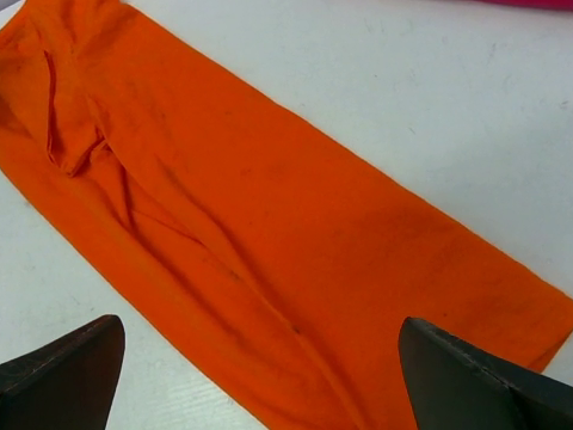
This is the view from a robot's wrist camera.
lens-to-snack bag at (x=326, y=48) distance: not found
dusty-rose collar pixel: no dusty-rose collar visible
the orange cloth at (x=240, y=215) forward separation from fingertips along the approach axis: 18.1 cm
